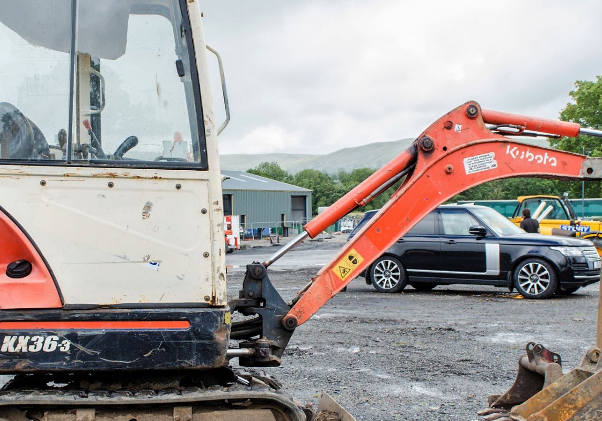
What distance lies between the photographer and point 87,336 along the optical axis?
12.4 ft

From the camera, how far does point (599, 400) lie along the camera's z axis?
4276 millimetres

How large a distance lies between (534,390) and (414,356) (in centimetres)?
268

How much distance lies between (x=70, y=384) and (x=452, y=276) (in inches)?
403

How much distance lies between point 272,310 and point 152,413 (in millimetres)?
1008

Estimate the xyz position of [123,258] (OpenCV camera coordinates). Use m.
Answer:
(-0.97, 0.26, 3.82)

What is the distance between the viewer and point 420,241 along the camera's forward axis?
1391cm

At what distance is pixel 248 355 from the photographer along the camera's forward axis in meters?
4.44

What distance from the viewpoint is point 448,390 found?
20.4 ft

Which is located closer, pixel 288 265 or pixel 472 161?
pixel 472 161

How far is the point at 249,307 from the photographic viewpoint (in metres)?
4.52

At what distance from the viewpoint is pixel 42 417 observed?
395 cm

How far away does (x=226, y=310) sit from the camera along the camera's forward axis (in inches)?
154

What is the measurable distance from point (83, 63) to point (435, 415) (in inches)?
140

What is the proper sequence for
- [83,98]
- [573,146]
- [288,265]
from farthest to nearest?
1. [573,146]
2. [288,265]
3. [83,98]

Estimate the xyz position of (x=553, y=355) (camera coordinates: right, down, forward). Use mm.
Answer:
(1760, 1014, 5043)

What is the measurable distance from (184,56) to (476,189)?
74505 millimetres

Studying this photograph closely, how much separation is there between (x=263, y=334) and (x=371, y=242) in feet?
3.06

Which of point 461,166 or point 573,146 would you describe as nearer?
point 461,166

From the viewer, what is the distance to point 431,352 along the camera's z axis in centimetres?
794

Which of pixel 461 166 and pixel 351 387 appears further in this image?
pixel 351 387

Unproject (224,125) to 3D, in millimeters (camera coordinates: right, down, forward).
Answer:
(-429, -476, 3969)

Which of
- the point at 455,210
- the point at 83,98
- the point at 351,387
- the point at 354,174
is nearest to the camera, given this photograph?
the point at 83,98
